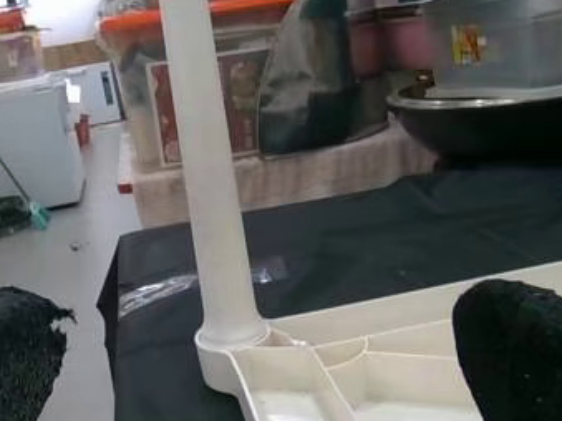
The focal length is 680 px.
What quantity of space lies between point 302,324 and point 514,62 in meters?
0.57

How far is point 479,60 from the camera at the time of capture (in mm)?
956

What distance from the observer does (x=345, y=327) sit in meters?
0.46

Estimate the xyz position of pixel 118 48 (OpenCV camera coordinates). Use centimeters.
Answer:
(-27.4, -27.0, 113.1)

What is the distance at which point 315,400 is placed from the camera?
16.19 inches

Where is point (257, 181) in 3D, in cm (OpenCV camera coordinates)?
(-4.2, -4.6, 116.1)

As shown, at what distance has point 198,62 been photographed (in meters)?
0.39

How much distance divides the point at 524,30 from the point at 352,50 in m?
0.41

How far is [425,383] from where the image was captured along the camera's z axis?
15.92 inches

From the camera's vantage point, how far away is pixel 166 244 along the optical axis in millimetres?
759

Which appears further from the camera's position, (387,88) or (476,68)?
(387,88)

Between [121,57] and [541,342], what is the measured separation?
1125mm

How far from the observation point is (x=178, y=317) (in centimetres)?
56.5

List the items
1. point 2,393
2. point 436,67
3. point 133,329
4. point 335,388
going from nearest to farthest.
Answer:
point 2,393 < point 335,388 < point 133,329 < point 436,67

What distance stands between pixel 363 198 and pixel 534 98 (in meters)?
0.23

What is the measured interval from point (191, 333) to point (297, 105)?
0.69 metres

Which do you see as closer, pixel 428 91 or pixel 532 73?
pixel 532 73

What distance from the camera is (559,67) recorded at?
2.820 ft

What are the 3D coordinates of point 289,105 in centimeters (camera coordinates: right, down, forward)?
(1.1, -17.4, 115.6)

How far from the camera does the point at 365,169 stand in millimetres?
1181

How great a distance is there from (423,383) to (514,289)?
1.066ft

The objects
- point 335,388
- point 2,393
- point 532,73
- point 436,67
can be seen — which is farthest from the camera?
point 436,67

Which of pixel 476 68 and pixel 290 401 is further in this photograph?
pixel 476 68
